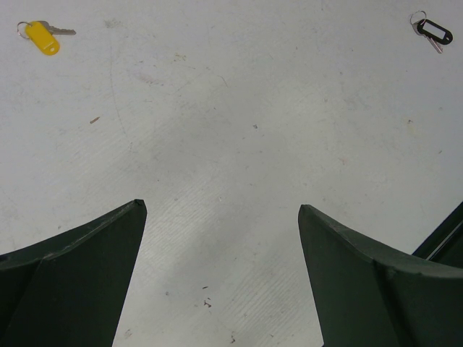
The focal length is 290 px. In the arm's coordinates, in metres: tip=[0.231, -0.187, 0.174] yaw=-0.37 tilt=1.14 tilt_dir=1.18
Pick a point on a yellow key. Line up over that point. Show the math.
Yellow key: pixel (37, 32)
Where the gripper would land: (218, 229)
Offset right in the image ~ -0.224 m
Offset up in the image ~ 0.229 m
Image right, in the arm's axes = (cos(yaw), sin(yaw)) = (cos(-0.37), sin(-0.37)) = (0.932, -0.362)
Image up, in the arm's axes = (-sin(yaw), cos(yaw)) = (0.362, 0.932)
Move = offset right * image right + offset up * image up = -0.224 * (0.932, -0.362) + 0.229 * (0.362, 0.932) = (-0.126, 0.295) m
New position = tip + move = (0.231, -0.187) + (-0.126, 0.295) = (0.105, 0.108) m
Length of the move = sqrt((-0.126)**2 + 0.295**2) = 0.321 m
Already lined up (within 0.02 m)? 0.321 >= 0.02, so no
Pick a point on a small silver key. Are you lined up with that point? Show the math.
Small silver key: pixel (53, 30)
Where the gripper would land: (218, 229)
Offset right in the image ~ -0.208 m
Offset up in the image ~ 0.235 m
Image right, in the arm's axes = (cos(yaw), sin(yaw)) = (cos(-0.37), sin(-0.37)) = (0.932, -0.362)
Image up, in the arm's axes = (-sin(yaw), cos(yaw)) = (0.362, 0.932)
Move = offset right * image right + offset up * image up = -0.208 * (0.932, -0.362) + 0.235 * (0.362, 0.932) = (-0.109, 0.294) m
New position = tip + move = (0.231, -0.187) + (-0.109, 0.294) = (0.122, 0.107) m
Length of the move = sqrt((-0.109)**2 + 0.294**2) = 0.314 m
Lined up (within 0.02 m)? 0.314 >= 0.02, so no
